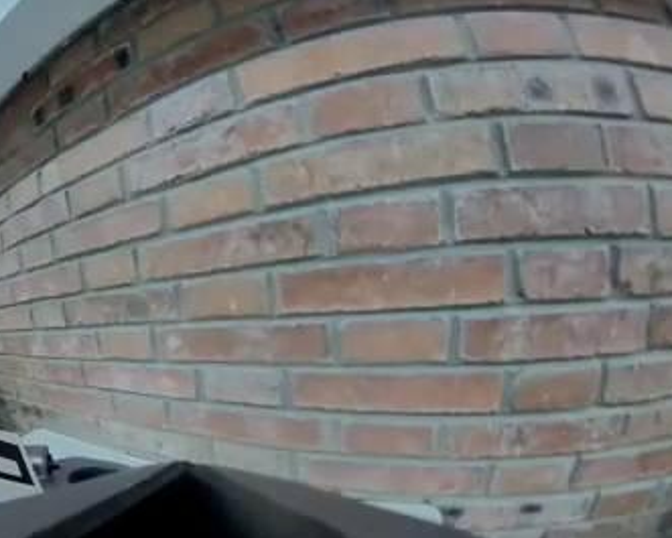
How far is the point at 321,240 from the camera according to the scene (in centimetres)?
31.5

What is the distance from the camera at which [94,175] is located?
32.5 centimetres

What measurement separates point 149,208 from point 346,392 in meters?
0.32

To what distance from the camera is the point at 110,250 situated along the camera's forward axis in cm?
33.7

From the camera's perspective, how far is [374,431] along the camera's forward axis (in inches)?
13.00

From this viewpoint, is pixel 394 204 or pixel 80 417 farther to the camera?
pixel 80 417

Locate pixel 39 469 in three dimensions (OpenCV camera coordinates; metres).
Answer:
(-0.207, 0.150, 0.123)

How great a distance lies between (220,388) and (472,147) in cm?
37.5

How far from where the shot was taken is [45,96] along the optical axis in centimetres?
31.1

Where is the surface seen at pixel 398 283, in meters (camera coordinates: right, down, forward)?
(0.060, 0.013, 0.312)

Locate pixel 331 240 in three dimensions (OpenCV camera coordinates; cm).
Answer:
(-0.4, -2.8, 31.4)

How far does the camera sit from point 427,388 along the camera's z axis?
0.32 meters

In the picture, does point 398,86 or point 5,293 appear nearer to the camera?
point 398,86

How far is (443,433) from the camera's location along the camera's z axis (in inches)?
12.70

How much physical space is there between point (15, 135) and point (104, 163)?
24.7 cm

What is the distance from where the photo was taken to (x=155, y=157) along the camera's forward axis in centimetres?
31.8

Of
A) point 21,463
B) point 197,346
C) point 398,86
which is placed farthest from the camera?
point 197,346

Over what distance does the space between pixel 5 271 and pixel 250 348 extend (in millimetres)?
529

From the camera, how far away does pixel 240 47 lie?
296mm

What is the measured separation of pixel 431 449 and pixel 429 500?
7.7 centimetres

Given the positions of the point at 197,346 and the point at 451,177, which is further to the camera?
the point at 197,346

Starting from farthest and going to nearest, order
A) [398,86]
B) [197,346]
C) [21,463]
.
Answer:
[197,346], [398,86], [21,463]

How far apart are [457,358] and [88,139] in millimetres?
523
